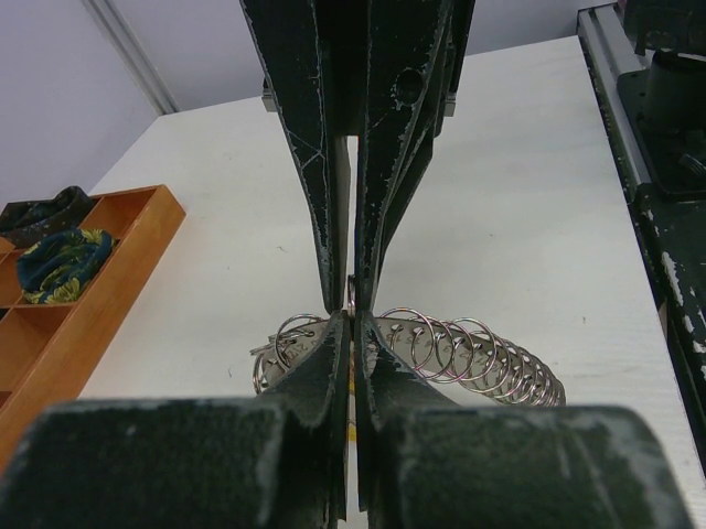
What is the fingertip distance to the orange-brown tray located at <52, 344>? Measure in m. 0.329 m
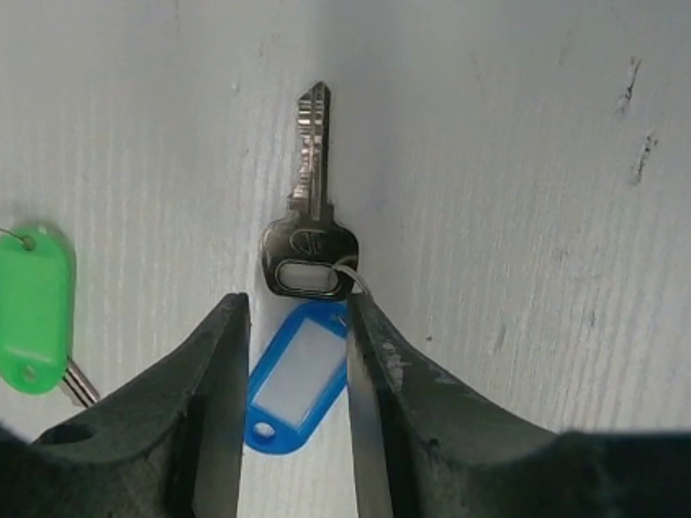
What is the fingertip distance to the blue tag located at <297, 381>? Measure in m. 0.028 m
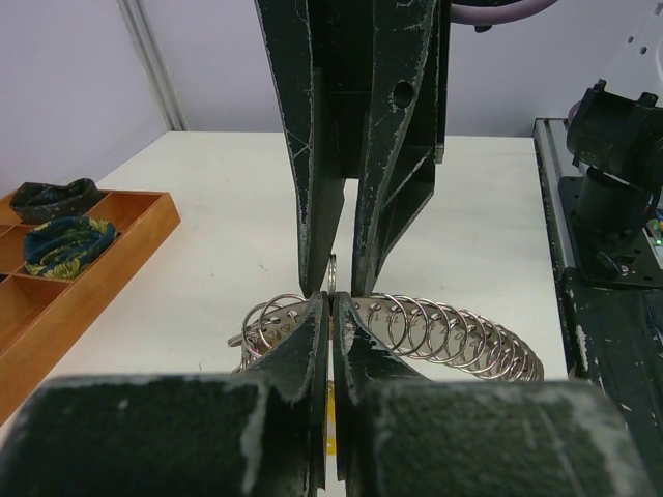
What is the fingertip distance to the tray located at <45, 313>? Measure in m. 0.350 m
